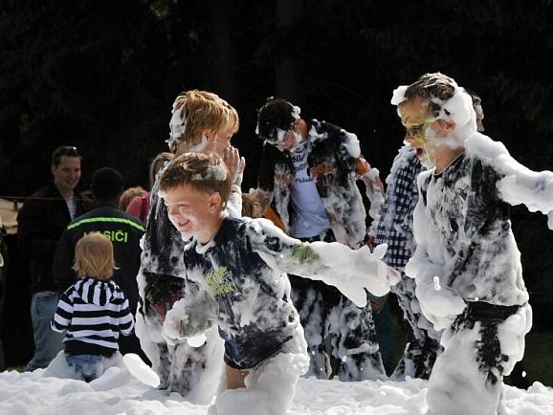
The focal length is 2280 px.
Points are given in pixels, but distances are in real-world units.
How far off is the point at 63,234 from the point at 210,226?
6.20 m

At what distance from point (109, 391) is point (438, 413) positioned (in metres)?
3.09

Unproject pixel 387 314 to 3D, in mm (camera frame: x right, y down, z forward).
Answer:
(871, 833, 17816)

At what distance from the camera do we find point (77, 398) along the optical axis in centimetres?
1170

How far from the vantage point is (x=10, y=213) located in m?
23.9

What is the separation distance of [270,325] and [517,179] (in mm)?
1328

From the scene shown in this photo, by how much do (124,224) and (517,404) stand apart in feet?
18.1

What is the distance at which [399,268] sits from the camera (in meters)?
14.7

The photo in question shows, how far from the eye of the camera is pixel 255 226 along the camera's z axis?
32.9 ft

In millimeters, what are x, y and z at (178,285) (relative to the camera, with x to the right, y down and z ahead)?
(-513, 408, 11927)

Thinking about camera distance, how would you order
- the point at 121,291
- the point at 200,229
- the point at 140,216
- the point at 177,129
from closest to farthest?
the point at 200,229, the point at 177,129, the point at 121,291, the point at 140,216

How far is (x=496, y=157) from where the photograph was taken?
981cm

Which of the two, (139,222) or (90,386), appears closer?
(90,386)

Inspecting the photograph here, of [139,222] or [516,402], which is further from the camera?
[139,222]

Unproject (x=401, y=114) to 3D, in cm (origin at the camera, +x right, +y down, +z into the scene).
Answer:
(56, -42, 1028)

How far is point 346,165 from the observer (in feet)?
50.2

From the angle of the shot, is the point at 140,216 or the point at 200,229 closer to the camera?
the point at 200,229

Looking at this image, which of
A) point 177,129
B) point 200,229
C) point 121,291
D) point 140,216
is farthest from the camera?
point 140,216

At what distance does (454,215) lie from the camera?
997cm

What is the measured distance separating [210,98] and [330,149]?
3438 mm

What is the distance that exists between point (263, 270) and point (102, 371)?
4004 mm

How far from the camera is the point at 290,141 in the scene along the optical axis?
15.3m

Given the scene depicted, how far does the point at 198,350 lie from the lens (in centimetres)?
1184
